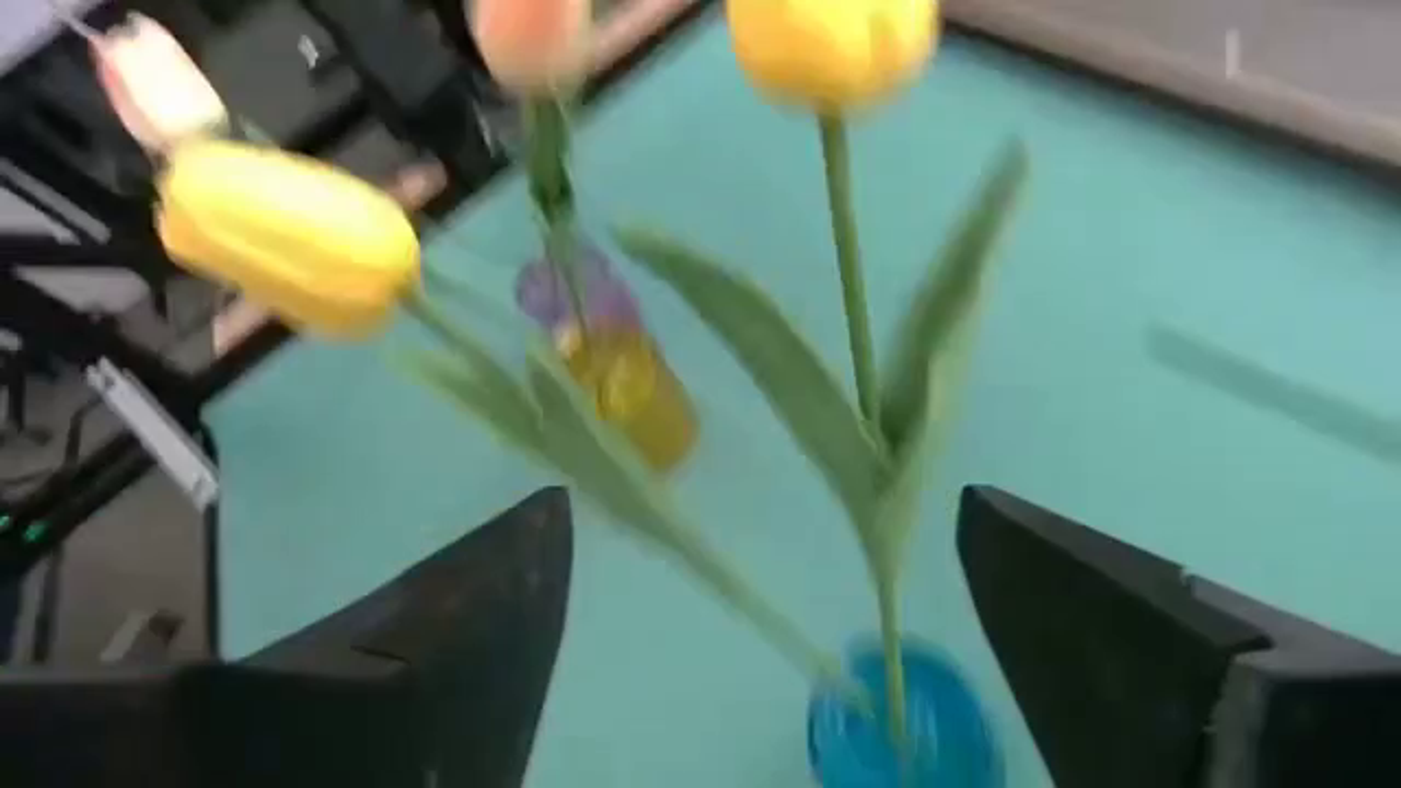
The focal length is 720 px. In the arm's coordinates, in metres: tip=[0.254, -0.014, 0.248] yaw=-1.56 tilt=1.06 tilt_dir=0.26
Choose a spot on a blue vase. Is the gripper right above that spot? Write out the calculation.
Blue vase: pixel (918, 723)
Where the gripper would land: (958, 738)
Error right in the image: about -0.011 m
Error up in the image: about 0.005 m
Image right, in the arm's axes = (cos(yaw), sin(yaw)) = (cos(-1.56), sin(-1.56)) = (0.011, -1.000)
Image up, in the arm's axes = (-sin(yaw), cos(yaw)) = (1.000, 0.011)
Move = error right * image right + error up * image up = -0.011 * (0.011, -1.000) + 0.005 * (1.000, 0.011) = (0.005, 0.011) m
Goal = tip + move = (0.254, -0.014) + (0.005, 0.011) = (0.259, -0.003) m
Distance to move = sqrt(0.005^2 + 0.011^2) = 0.012 m
Lined up (within 0.02 m)? 0.012 < 0.02, so yes
